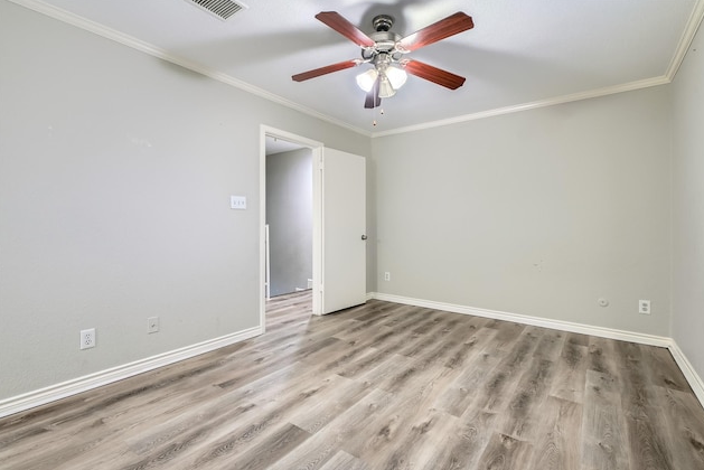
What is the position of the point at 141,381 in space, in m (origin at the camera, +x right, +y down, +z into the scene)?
(-1.47, 1.02, 2.23)

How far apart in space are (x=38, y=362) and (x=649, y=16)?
423 centimetres

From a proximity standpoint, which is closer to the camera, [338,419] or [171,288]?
[338,419]

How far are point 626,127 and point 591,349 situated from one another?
2058mm

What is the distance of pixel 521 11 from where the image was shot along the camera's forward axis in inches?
74.7

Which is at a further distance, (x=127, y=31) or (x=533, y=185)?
(x=533, y=185)

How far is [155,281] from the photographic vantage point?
2407mm

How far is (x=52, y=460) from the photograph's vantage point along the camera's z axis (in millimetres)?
1476

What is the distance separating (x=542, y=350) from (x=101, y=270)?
3451 mm

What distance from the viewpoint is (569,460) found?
57.9 inches

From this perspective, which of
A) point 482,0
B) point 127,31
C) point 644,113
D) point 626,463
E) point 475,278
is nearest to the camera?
point 626,463

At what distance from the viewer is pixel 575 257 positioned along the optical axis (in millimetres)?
3206

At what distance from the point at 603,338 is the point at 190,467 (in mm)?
3516

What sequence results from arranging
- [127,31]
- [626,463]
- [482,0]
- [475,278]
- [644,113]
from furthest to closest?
[475,278] → [644,113] → [127,31] → [482,0] → [626,463]

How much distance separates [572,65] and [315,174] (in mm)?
2657

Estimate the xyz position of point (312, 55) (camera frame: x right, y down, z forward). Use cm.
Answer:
(-30, -139, 246)

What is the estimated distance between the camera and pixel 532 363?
2.51 metres

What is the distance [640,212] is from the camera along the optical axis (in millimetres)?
2895

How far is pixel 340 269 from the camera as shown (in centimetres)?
403

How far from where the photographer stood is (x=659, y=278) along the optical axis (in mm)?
2827

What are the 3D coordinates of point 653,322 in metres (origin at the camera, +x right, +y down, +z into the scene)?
(2.70, 0.79, 2.86)

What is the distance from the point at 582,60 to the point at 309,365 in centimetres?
318

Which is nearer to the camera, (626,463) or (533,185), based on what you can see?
(626,463)
